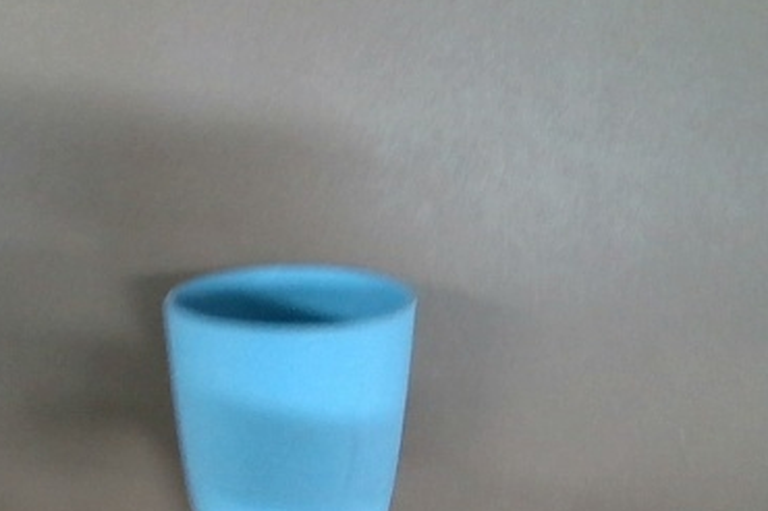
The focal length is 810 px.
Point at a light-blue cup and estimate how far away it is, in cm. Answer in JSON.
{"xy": [291, 356], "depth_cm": 22.7}
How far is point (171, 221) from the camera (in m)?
0.286
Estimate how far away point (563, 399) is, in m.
0.293
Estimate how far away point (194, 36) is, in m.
0.271
